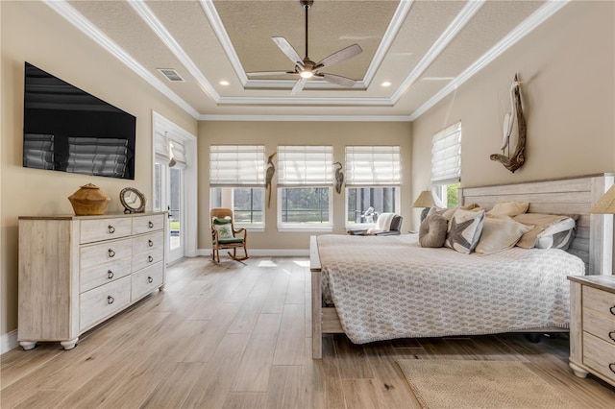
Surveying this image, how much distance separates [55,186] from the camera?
2.49 meters

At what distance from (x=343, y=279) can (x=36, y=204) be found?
246cm

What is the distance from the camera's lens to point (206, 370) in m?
1.90

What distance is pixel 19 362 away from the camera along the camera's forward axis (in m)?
1.99

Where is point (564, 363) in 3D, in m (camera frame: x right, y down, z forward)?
(1.70, 1.05, 1.96)

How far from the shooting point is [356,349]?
2143 mm

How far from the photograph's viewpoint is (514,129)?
2.96 metres

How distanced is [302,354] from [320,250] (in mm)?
964

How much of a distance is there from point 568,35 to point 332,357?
3.15 m

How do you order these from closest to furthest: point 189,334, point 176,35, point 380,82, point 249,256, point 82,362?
1. point 82,362
2. point 189,334
3. point 176,35
4. point 380,82
5. point 249,256

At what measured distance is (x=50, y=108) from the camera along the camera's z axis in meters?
2.38

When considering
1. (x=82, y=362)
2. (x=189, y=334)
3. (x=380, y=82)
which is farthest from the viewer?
(x=380, y=82)

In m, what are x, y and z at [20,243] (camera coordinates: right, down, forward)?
(-2.04, 0.28, 2.10)

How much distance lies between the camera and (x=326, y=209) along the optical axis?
5879 mm

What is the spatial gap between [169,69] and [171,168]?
75.4 inches

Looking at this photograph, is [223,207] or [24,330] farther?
[223,207]

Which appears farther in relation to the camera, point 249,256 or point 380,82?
point 249,256

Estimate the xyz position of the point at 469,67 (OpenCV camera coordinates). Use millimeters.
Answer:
(1975, -1671, 3600)

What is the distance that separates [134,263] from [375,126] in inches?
182

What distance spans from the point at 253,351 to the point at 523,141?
121 inches

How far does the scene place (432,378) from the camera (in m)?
1.79

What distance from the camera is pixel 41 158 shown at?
232 cm

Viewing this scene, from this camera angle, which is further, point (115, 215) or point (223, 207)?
point (223, 207)
